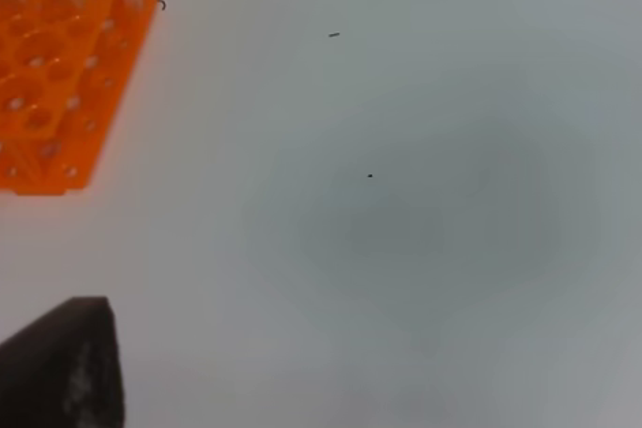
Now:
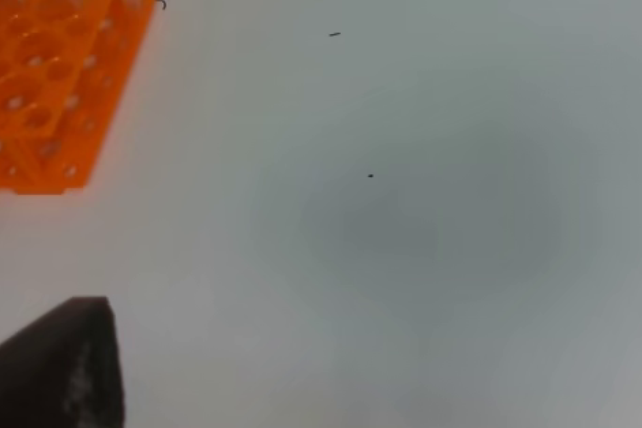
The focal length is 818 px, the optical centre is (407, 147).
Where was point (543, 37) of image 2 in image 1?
[543, 38]
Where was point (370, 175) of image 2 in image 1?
[368, 174]
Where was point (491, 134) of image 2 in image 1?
[491, 135]
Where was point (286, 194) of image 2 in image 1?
[287, 194]
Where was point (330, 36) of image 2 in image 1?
[329, 36]
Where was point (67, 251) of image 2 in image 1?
[68, 251]
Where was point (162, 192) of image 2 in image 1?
[163, 193]
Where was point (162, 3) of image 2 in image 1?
[162, 3]
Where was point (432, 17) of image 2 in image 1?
[433, 17]
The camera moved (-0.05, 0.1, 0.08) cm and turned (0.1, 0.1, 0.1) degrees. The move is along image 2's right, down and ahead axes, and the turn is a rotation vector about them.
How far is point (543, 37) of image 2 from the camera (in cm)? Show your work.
Match in image 1: (543, 38)
Lens distortion: small
With the camera's turn undone = (543, 38) rotated by (-0.1, -0.1, -0.1) degrees = (541, 39)
Disparity in x = 541 - 543 = -2 px, too small to triangulate
Depth by eye ≈ 53.8 cm
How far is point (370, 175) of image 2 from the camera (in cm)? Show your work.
Match in image 1: (368, 174)
Lens distortion: small
With the camera's turn undone = (368, 174) rotated by (-0.1, -0.1, -0.1) degrees = (367, 176)
Disparity in x = 367 - 370 = -3 px, too small to triangulate
Depth by eye ≈ 46.9 cm
